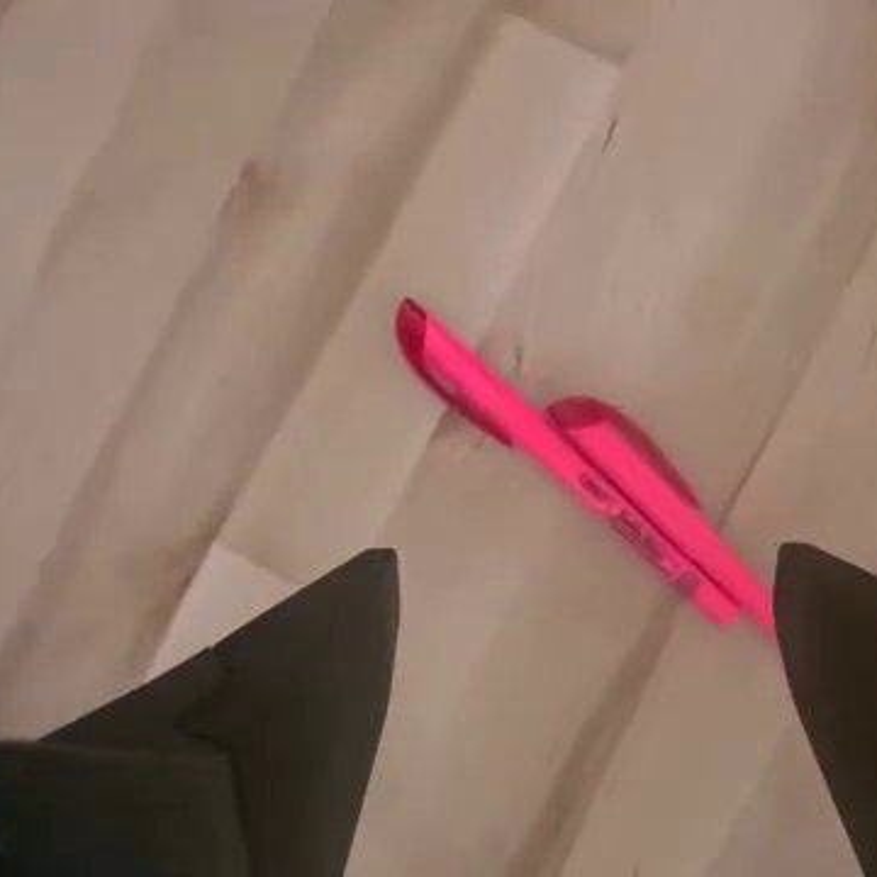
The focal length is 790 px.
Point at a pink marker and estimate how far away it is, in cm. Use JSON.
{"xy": [581, 439], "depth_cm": 23.4}
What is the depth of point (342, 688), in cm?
7.8
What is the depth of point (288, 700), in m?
0.065
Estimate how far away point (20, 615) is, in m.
0.250
